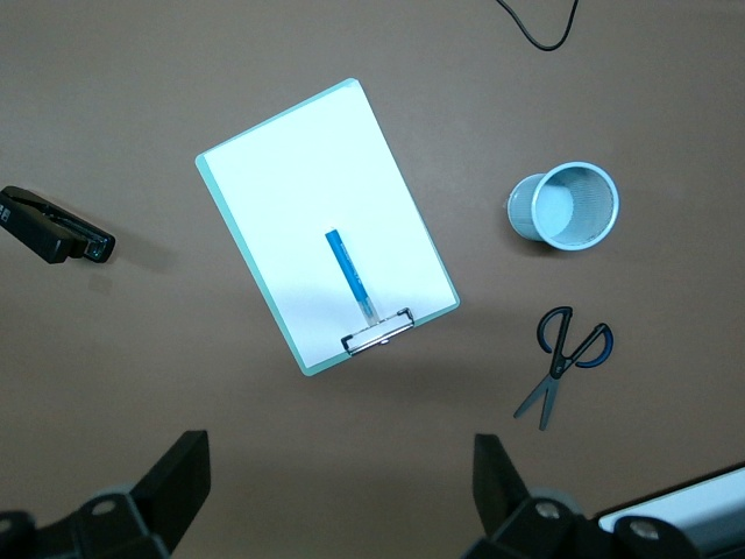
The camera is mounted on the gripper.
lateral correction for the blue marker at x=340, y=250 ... Left.
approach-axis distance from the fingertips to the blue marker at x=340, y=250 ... 399 millimeters.
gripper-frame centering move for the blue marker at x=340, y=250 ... Left: 28 millimeters; up: 51 millimeters.
